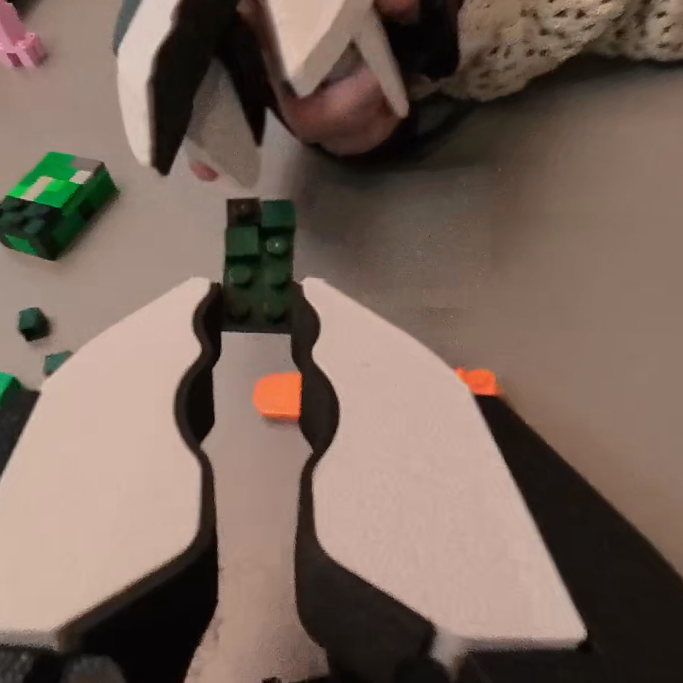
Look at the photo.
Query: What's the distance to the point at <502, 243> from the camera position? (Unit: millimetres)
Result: approx. 235mm
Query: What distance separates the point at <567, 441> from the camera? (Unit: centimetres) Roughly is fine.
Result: approx. 19cm
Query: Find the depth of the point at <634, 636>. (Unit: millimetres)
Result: approx. 69mm
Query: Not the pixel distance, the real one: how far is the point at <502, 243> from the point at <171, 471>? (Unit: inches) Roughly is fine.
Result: approx. 7in
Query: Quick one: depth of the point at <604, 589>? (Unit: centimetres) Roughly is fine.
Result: approx. 7cm
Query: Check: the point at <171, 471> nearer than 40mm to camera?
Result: no
